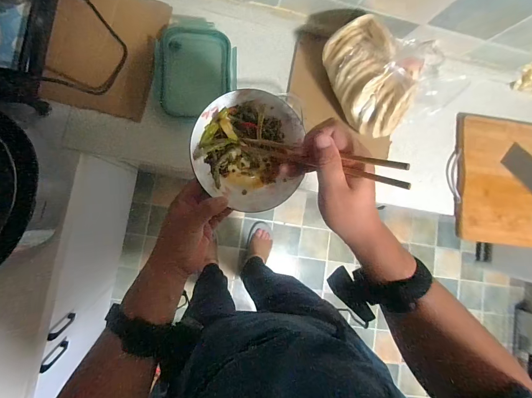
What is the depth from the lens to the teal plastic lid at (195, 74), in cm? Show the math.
Edges: (194, 17), (194, 118)
Actual size across the view ~ 21.5 cm
Size in pixels = 118 - 17 = 101 px
Focal length ~ 290 px
Depth = focal length * actual size / size in pixels = 290 * 21.5 / 101 = 61.7 cm
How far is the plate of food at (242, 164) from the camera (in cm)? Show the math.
Edges: (246, 88), (246, 212)
Actual size across the view ~ 18.6 cm
Size in pixels = 212 - 88 = 124 px
Depth = focal length * actual size / size in pixels = 290 * 18.6 / 124 = 43.5 cm
